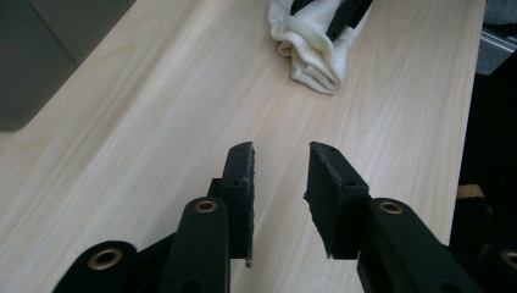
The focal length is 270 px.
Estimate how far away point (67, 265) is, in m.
0.132
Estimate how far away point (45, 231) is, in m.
0.136
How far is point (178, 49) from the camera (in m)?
0.185
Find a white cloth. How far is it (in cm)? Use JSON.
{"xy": [318, 55], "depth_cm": 17.4}
